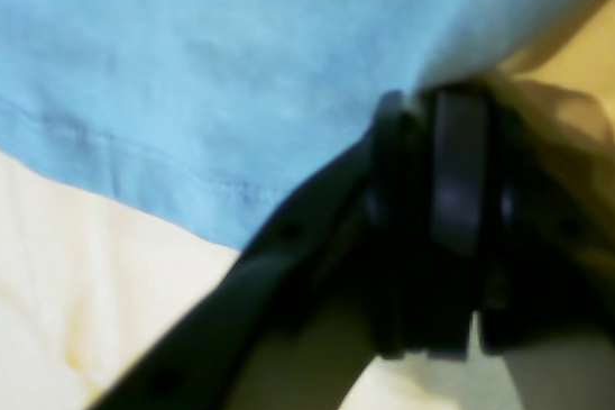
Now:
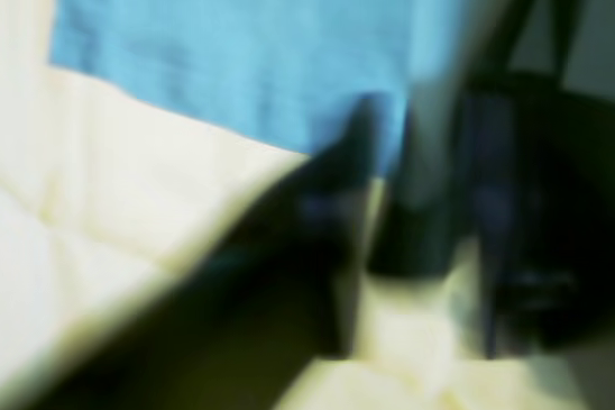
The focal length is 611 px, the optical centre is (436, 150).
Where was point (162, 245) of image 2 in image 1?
out of view
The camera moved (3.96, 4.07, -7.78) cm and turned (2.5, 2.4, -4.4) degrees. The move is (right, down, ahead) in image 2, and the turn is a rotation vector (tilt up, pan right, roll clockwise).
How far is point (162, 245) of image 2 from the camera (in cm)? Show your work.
In image 1: out of view, so can't triangulate
Estimated depth ≈ 24.7 cm
